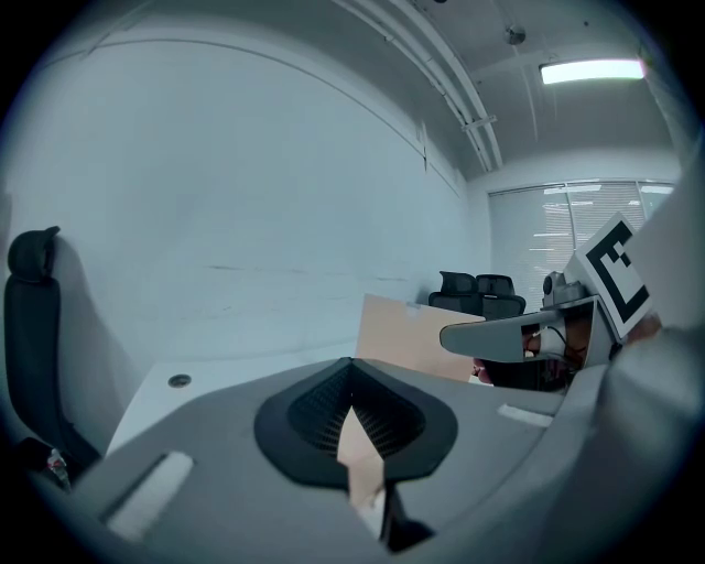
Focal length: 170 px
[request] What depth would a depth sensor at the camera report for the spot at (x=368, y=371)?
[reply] Roughly 9 centimetres.
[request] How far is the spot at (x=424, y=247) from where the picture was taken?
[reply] Estimated at 119 centimetres.
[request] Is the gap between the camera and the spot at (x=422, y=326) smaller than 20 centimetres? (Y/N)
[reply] N
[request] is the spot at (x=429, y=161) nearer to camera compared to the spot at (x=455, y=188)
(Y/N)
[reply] Y
